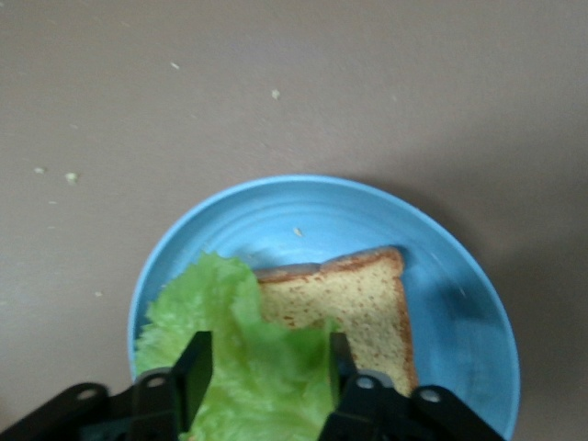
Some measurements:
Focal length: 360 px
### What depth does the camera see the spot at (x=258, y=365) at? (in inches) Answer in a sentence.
The camera is separated from the spot at (x=258, y=365) by 6.3 inches.

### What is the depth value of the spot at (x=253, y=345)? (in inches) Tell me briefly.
The spot at (x=253, y=345) is at a depth of 6.4 inches.

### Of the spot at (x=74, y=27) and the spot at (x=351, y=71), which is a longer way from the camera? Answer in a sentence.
Comparing how far the spot at (x=74, y=27) and the spot at (x=351, y=71) are from the camera, the farther is the spot at (x=74, y=27).

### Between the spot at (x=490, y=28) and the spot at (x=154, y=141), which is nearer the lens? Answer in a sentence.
Looking at the spot at (x=154, y=141) and the spot at (x=490, y=28), the camera sits closer to the spot at (x=490, y=28).

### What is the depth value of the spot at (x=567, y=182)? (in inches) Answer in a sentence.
The range from the camera to the spot at (x=567, y=182) is 6.5 inches.

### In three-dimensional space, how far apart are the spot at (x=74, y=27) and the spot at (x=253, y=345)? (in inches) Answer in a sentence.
A straight line from the spot at (x=74, y=27) to the spot at (x=253, y=345) would be 8.4 inches long.

